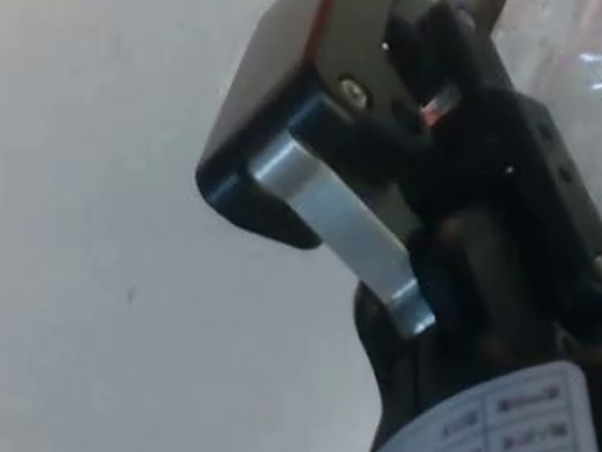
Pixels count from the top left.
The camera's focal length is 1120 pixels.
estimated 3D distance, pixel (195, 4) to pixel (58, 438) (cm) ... 34.2
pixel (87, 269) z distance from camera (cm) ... 68.8
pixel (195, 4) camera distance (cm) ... 58.0
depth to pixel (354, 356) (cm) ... 73.1
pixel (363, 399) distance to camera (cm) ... 75.4
